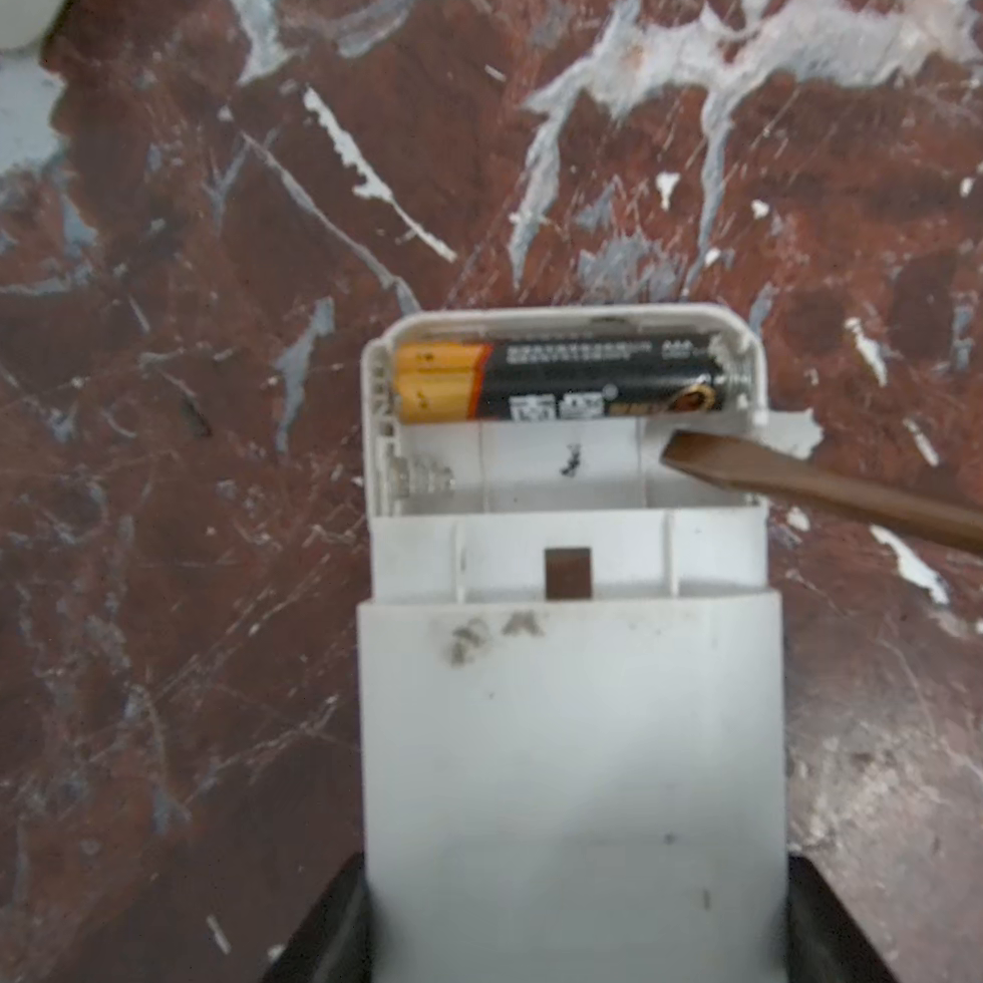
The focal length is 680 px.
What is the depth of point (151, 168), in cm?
10.2
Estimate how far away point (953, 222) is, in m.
0.098
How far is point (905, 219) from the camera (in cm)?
9.8
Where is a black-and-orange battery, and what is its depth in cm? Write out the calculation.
Pixel: (570, 376)
Edges: (393, 385), (729, 372)
Size in pixels = sqrt((729 - 393)^2 + (385 - 372)^2) = 336 px
True size: about 4.3 cm
Depth = focal length * true size / size in pixels = 680 * 4.3 / 336 = 8.7 cm
